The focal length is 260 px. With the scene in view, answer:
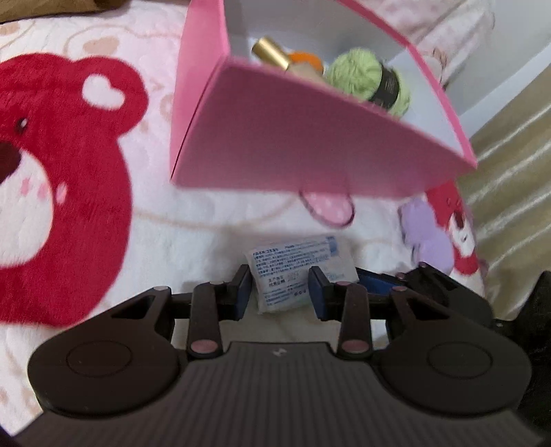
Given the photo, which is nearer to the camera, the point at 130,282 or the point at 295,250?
the point at 130,282

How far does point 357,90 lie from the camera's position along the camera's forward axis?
0.22 meters

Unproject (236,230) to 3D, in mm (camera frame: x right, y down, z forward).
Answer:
(-26, 7, 152)

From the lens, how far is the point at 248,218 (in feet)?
0.52

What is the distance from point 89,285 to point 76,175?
6.0cm

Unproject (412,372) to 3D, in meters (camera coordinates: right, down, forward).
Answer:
(0.032, 0.037, 0.047)

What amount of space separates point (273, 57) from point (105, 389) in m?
0.23

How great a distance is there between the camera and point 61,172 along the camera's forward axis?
0.10m

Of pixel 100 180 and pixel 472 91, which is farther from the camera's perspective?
pixel 472 91

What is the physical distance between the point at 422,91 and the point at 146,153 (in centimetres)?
30.5

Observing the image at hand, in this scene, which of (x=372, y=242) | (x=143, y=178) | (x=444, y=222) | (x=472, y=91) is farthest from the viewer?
(x=472, y=91)

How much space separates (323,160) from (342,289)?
75 millimetres

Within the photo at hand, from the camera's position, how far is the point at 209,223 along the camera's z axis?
14.4 cm

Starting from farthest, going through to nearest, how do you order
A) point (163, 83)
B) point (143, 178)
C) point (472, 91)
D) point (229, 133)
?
point (472, 91), point (163, 83), point (143, 178), point (229, 133)

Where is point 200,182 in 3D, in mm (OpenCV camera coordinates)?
(-45, -21, 141)

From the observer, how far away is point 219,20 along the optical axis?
71 mm

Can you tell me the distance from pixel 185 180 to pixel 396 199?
0.729 ft

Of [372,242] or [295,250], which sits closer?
[295,250]

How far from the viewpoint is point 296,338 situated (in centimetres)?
14.6

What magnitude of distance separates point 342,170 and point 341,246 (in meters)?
0.05

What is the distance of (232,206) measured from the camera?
15.7 cm

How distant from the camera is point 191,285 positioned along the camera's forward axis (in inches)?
4.90

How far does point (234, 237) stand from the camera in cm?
15.0
